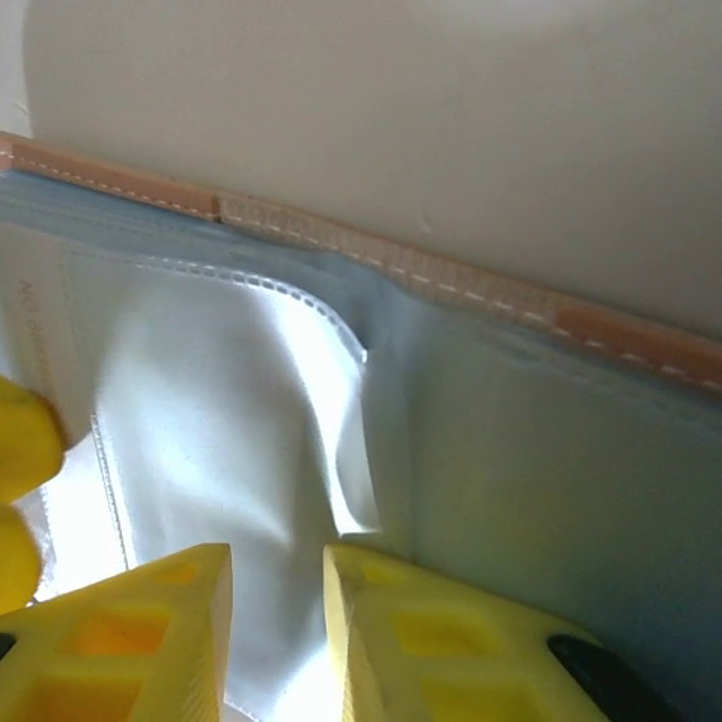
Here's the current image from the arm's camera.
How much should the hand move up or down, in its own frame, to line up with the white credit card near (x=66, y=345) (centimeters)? It's 2.8 centimeters up.
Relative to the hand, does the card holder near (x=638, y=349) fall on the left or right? Right, no doubt.
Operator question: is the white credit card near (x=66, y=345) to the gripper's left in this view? yep
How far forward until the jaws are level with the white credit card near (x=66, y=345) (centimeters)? 2.4 centimeters or so.
